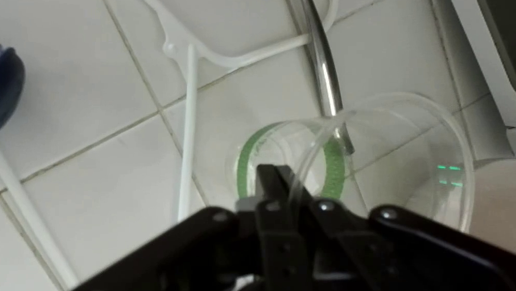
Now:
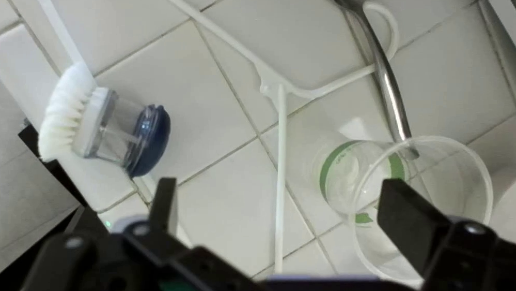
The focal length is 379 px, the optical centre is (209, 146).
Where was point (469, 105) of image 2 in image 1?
[410, 97]
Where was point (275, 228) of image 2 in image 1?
hidden
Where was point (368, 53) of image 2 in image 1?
[301, 19]
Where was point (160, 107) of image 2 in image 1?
[9, 49]
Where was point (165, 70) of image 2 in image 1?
[31, 7]
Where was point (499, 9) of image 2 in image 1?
out of view
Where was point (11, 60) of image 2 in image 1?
out of view
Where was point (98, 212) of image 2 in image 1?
out of view
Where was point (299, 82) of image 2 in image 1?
[216, 46]
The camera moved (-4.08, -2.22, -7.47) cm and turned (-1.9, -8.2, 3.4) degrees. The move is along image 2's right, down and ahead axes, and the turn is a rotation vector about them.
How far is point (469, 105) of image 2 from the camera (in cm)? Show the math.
Match in image 1: (410, 97)
Lens distortion: small
With the camera's turn undone = (410, 97) rotated by (1.9, 8.2, -3.4) degrees = (483, 64)
Shift in y = 64 - 105 = -41 px
Pixels from centre = 64 - 146 = -82 px
Depth = (focal length · move down - pixels from centre · move ahead) / shift = (379 · (-2.22) - (-82) · (-7.47)) / (-41) = (-841.38 - 612.54) / (-41) = -1453.92 / (-41) = 35.5 cm
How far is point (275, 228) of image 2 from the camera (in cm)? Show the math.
Match in image 1: hidden, so can't triangulate
Estimated depth ≈ 34.4 cm
